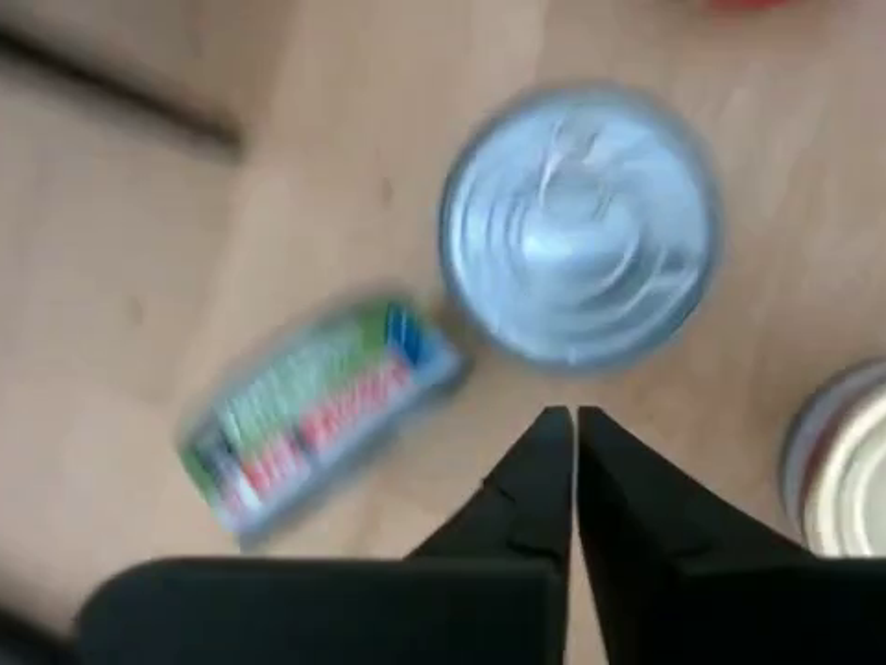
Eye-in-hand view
To reach the plain-lidded tin @ column 582, row 202, the hand has to go right.
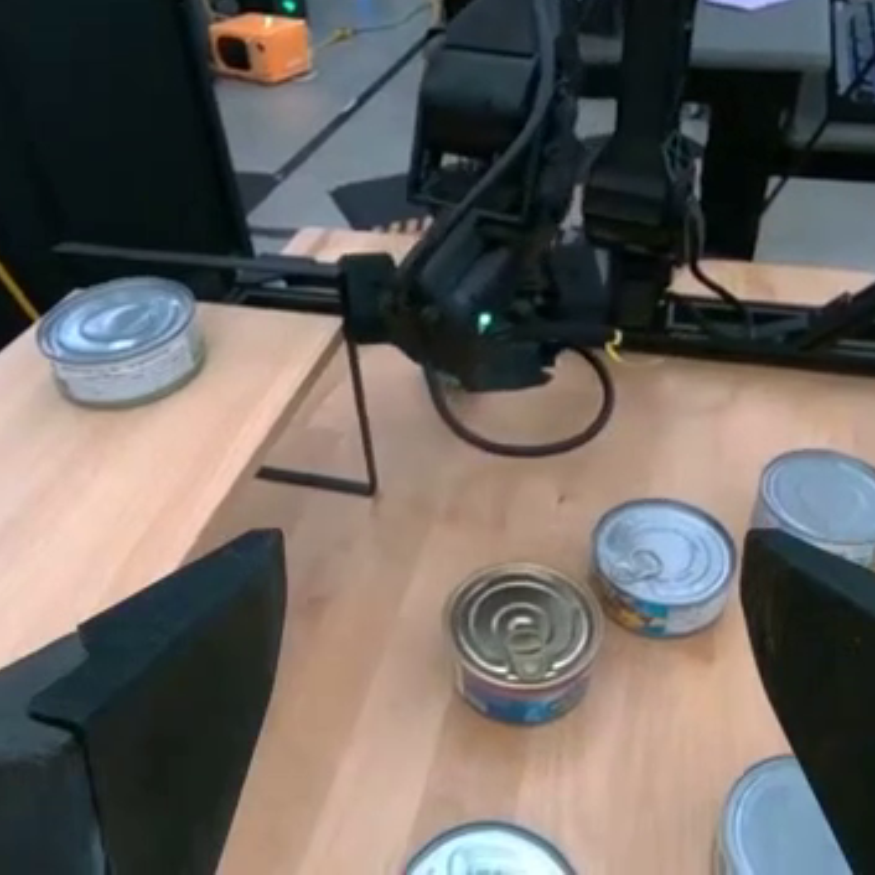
To reach the gold-lidded tin @ column 521, row 615, the hand has to go right.
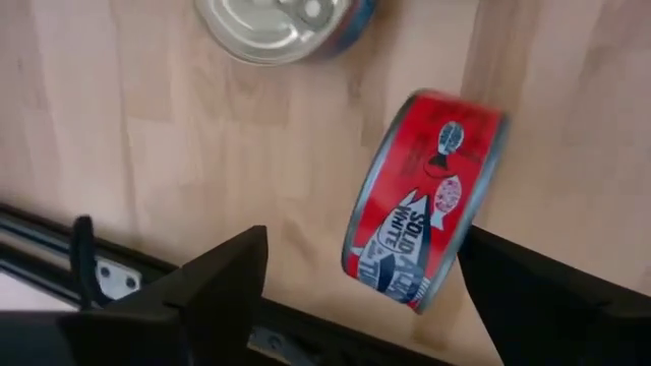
To reach the red-sided tin @ column 423, row 188, the hand has to go right.
